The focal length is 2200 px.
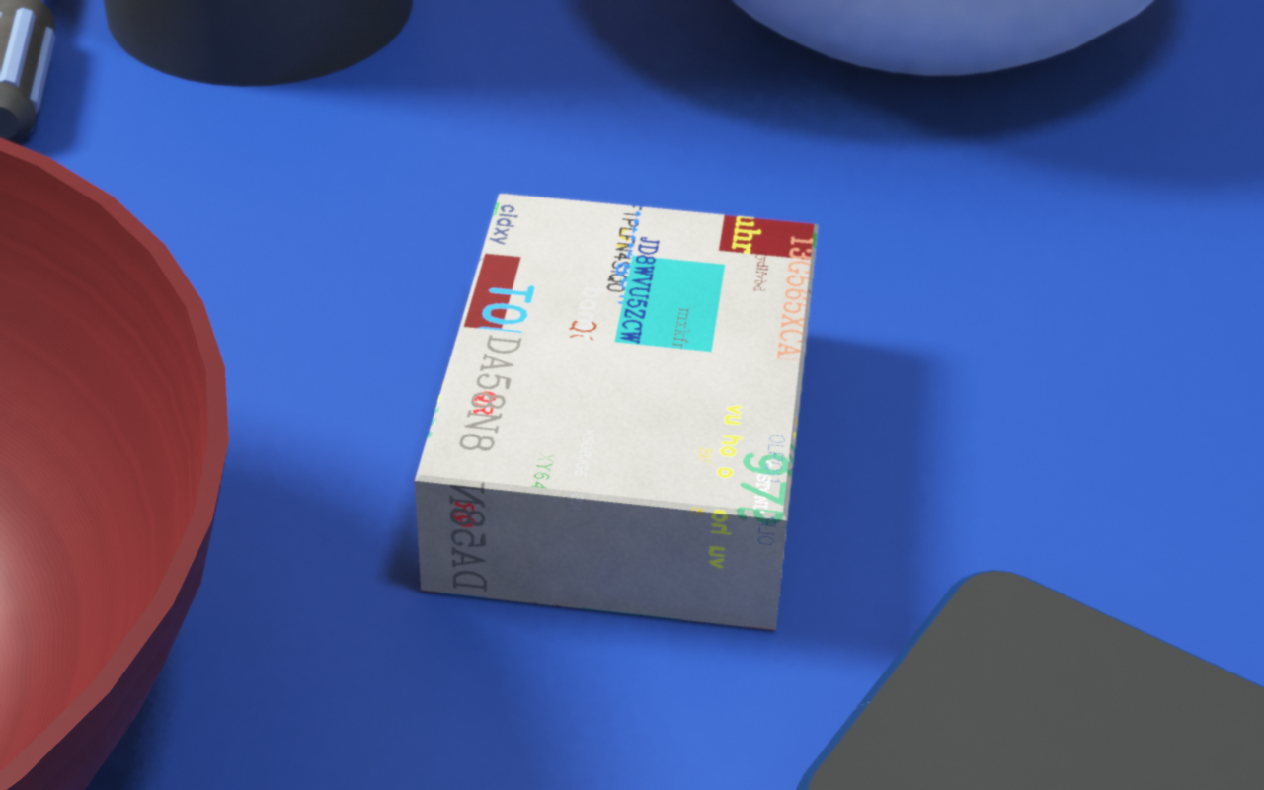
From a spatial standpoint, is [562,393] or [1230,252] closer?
[562,393]

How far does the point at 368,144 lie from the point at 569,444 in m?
0.144

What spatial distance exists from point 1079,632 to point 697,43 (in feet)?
0.690

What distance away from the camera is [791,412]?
39.4 cm

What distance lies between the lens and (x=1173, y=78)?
0.532 meters

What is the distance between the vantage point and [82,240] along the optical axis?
1.254ft

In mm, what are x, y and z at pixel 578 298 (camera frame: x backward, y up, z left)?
(-416, 18, 10)

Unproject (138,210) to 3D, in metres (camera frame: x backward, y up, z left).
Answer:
(-0.482, 0.040, 0.108)

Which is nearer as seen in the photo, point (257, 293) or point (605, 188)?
point (257, 293)

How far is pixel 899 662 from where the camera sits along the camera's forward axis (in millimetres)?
378

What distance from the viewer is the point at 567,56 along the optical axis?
0.533 metres

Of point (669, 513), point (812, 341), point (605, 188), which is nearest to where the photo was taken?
point (669, 513)

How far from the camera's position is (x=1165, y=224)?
48.8 centimetres

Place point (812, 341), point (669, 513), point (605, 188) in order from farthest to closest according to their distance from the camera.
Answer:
point (605, 188), point (812, 341), point (669, 513)

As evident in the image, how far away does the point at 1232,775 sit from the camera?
1.182ft

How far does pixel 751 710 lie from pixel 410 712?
2.32 inches

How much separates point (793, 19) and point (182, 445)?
0.662ft

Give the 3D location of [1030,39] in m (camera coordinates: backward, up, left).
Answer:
(-0.491, 0.079, -0.089)

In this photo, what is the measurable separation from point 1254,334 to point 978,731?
13.7cm

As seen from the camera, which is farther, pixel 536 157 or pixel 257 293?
pixel 536 157

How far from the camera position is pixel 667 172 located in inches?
19.60

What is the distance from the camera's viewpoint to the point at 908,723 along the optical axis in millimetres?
367

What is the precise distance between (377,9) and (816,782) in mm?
246
